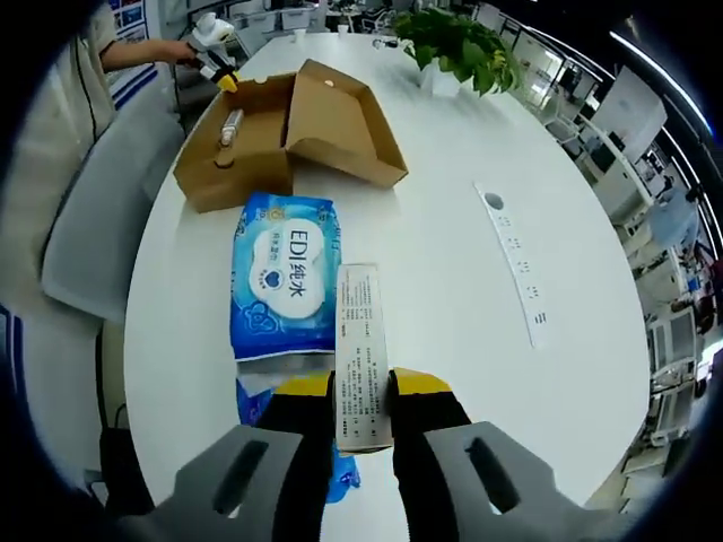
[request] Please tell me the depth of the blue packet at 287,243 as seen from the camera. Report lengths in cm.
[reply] 23.4
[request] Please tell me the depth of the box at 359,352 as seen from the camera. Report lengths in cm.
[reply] 11.9
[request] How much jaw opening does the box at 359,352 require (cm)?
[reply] 2.6
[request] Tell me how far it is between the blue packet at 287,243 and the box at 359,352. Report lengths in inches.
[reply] 6.1
